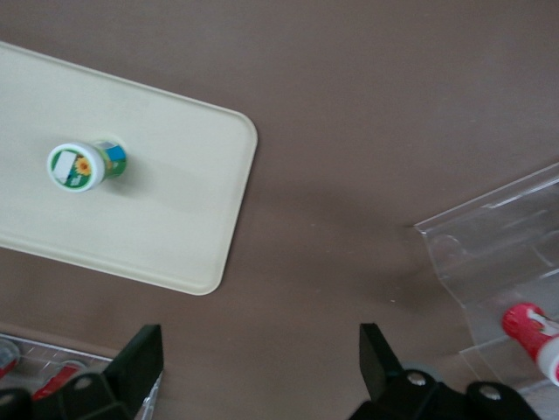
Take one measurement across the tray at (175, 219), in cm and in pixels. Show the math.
True size ≈ 27.2 cm
Edges: (83, 266), (131, 81)
Size in the image = sqrt((131 - 83)^2 + (266 - 81)^2) = 191 px
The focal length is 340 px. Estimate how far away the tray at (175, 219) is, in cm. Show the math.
Distance = focal length * true size / size in the image = 340 * 27.2 / 191 = 48.4 cm
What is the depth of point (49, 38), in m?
0.407
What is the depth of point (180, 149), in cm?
44.5
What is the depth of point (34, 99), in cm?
42.5
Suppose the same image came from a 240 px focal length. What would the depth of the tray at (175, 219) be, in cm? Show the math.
Distance = focal length * true size / size in the image = 240 * 27.2 / 191 = 34.2 cm
